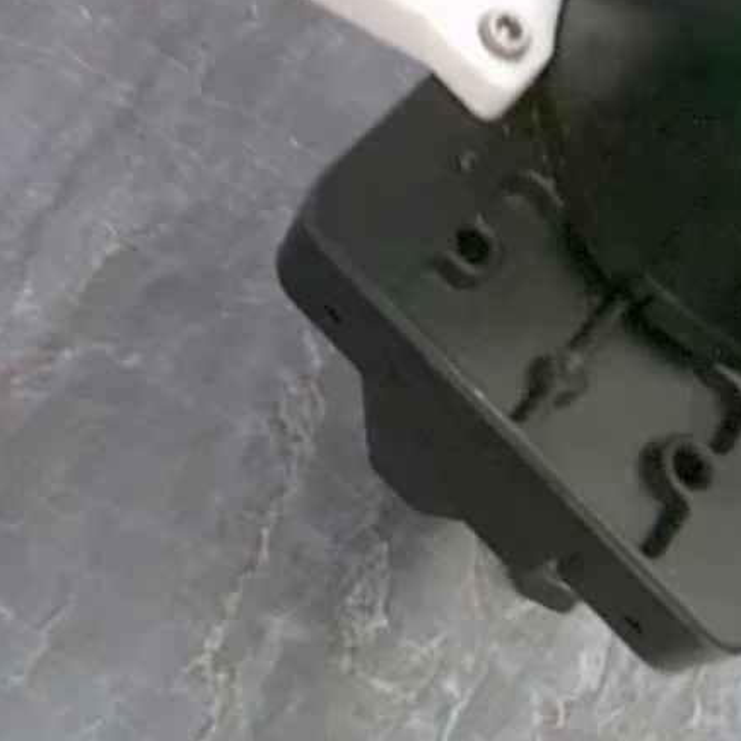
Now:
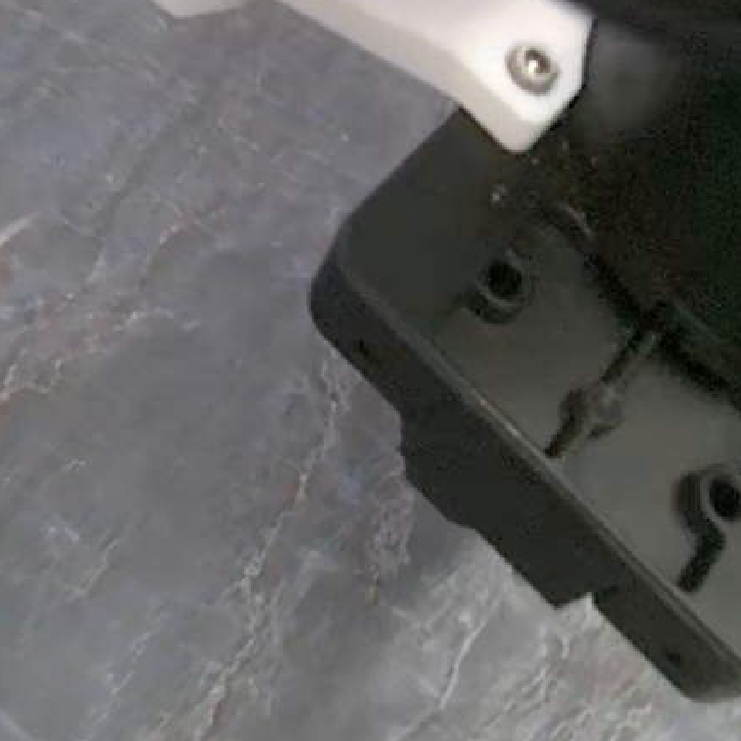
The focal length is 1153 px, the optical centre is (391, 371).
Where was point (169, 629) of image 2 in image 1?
[122, 717]
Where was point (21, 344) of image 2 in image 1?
out of view
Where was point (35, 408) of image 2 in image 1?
out of view
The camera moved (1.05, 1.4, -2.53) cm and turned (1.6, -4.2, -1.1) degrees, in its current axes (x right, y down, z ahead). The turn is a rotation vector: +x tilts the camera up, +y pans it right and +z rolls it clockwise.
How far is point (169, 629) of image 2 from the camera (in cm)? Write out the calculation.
In image 1: (122, 717)
Lens distortion: small, but non-square pixels can throw off triangulation
Depth ≈ 23.2 cm
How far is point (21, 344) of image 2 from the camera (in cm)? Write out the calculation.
In image 1: out of view, so can't triangulate
Depth ≈ 26.2 cm
